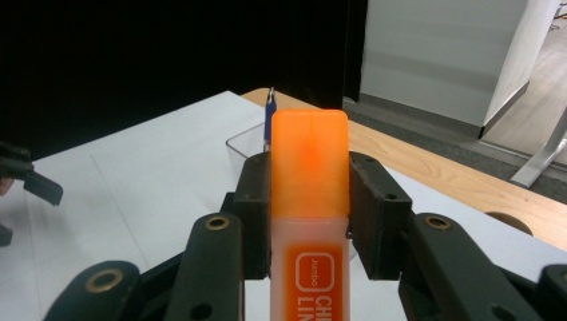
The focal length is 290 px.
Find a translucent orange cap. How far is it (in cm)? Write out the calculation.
Pixel: (309, 131)
Edges: (309, 110), (309, 217)
Apparent size = 217 − 110 = 107 px
True size ≈ 3.5 cm
Depth = focal length × true size ÷ apparent size = 290 × 3.5 ÷ 107 = 9.5 cm
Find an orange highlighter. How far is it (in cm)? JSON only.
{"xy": [309, 202], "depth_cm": 9.1}
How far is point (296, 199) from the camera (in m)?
0.091
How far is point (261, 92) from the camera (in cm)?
67.5
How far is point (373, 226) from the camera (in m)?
0.074
